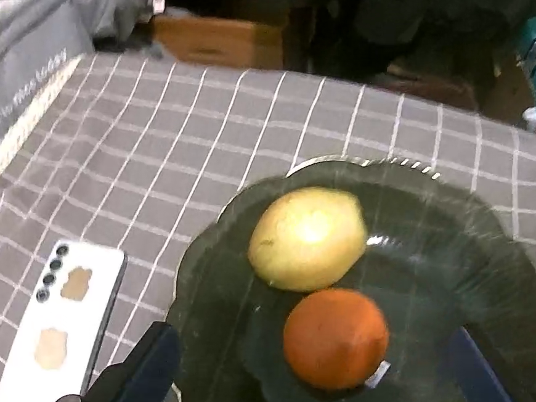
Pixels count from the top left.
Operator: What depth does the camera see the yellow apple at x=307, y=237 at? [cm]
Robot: 23.1
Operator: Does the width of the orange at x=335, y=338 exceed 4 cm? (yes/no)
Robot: yes
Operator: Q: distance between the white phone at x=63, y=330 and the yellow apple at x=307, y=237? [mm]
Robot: 196
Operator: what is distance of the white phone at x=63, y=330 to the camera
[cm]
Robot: 22.8
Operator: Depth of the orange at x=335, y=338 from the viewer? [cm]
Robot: 20.5
